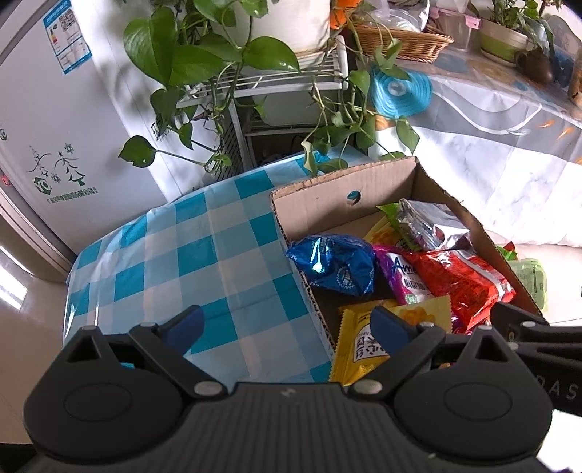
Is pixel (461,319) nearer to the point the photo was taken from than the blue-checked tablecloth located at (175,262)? Yes
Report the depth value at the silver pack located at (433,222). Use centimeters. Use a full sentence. The silver pack located at (433,222) is at a depth of 22.3 cm.
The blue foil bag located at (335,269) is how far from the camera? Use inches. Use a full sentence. From the viewpoint of this photo, the blue foil bag located at (335,269) is 8.8 in away.
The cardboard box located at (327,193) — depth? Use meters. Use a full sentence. The distance between the lens and the cardboard box located at (327,193) is 0.285 m.
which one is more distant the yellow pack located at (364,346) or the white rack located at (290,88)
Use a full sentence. Of the yellow pack located at (364,346) and the white rack located at (290,88), the camera is farther from the white rack.
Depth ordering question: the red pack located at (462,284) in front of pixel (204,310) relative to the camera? Yes
